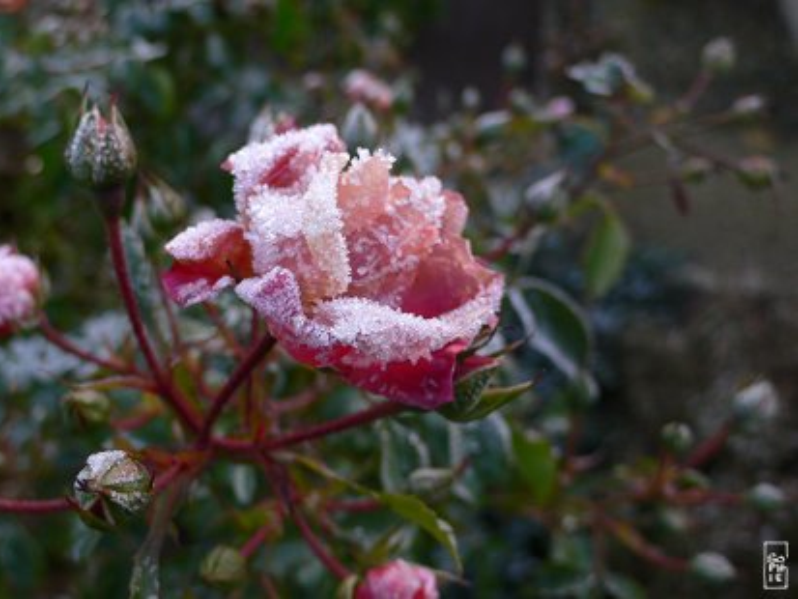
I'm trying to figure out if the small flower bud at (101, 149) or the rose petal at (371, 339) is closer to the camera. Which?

the rose petal

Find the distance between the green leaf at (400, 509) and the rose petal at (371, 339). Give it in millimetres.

57 millimetres

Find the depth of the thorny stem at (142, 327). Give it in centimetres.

26.4 centimetres

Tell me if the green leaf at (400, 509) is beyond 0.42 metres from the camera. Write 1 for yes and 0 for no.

0

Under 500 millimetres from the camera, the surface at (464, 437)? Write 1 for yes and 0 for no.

1

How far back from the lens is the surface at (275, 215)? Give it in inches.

9.0 inches

